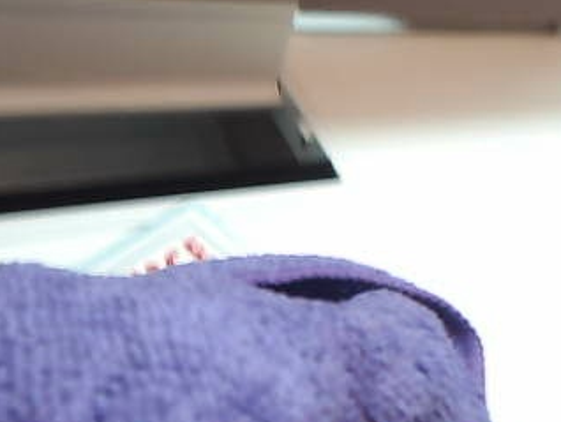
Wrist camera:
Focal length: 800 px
**Is the camera more than 60 millimetres away from point (134,368)? True or false?**
true

**Could you estimate how far the rag located at (175,421) is from the camera? Answer null if you can't see it.**
It's 91 millimetres away.

